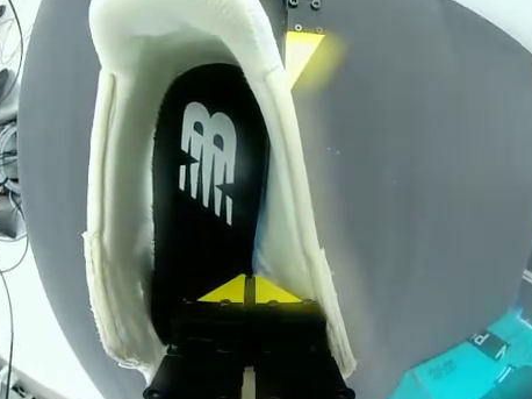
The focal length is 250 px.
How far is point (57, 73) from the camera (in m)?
0.140
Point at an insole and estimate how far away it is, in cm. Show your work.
Position in the image: (210, 149)
Endpoints: (153, 200), (260, 206)
Size in the image = √((260 − 153)² + (206 − 200)²) = 107 px
Real size ≈ 5.3 cm
Distance from the camera = focal length × real size ÷ size in the image = 250 × 5.3 ÷ 107 = 12.4 cm
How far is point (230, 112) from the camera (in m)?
0.113
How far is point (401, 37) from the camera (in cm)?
14.5
